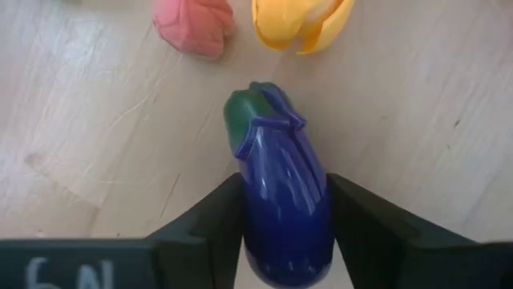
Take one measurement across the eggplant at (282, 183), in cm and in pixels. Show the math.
True span: about 2.7 cm
Edges: (244, 190), (325, 177)
Span in the image = sqrt((325 - 244)^2 + (190 - 177)^2) = 82 px
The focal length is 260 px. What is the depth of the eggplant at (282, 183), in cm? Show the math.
Distance from the camera = focal length * true span / span in the image = 260 * 2.7 / 82 = 8.6 cm
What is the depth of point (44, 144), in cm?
12.2
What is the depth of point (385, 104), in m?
0.099
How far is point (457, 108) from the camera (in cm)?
9.6
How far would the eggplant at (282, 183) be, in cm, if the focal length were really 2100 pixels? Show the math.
Distance from the camera = focal length * true span / span in the image = 2100 * 2.7 / 82 = 69.1 cm
